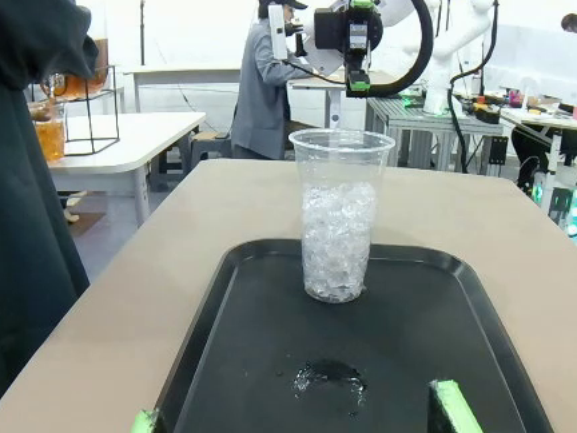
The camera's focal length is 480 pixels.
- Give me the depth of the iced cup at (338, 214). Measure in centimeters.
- 40.2 cm
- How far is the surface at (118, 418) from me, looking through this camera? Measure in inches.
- 11.7 in
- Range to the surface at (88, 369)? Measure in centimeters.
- 34.4 cm
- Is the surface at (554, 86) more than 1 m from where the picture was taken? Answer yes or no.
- yes
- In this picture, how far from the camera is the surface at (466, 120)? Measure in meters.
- 2.247 m
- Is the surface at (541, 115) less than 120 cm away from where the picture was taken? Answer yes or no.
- no
